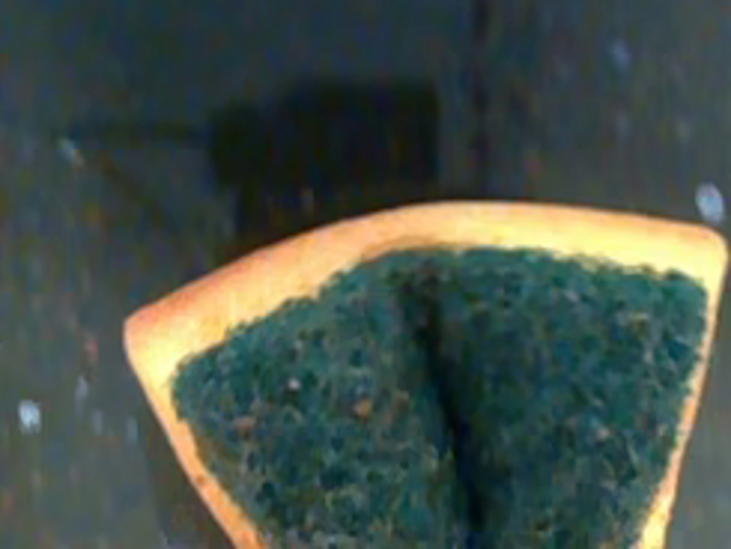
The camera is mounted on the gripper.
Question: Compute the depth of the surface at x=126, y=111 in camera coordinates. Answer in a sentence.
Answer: In camera coordinates, the surface at x=126, y=111 has a depth of 13.5 centimeters.

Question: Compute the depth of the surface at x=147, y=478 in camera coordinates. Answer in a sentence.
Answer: In camera coordinates, the surface at x=147, y=478 has a depth of 14.1 centimeters.

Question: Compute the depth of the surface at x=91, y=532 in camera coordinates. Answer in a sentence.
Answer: In camera coordinates, the surface at x=91, y=532 has a depth of 14.2 centimeters.

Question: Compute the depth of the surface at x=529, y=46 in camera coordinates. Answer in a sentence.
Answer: In camera coordinates, the surface at x=529, y=46 has a depth of 13.6 centimeters.

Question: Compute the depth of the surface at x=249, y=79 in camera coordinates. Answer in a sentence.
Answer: In camera coordinates, the surface at x=249, y=79 has a depth of 13.5 centimeters.

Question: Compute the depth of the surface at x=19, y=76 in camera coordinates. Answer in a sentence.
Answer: In camera coordinates, the surface at x=19, y=76 has a depth of 13.3 centimeters.

